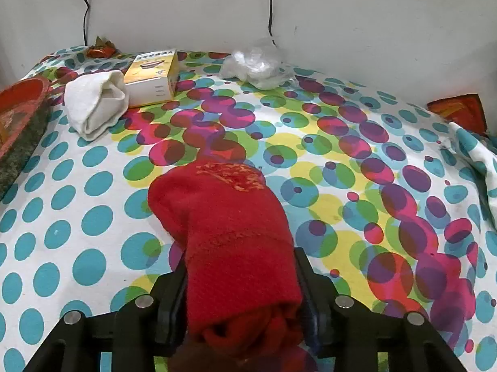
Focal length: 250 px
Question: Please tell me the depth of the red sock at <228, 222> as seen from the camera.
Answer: 8.9 cm

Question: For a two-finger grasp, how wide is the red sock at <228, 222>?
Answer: 4.1 cm

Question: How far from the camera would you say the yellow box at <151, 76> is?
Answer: 20.9 cm

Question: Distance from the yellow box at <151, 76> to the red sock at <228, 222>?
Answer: 19.0 cm

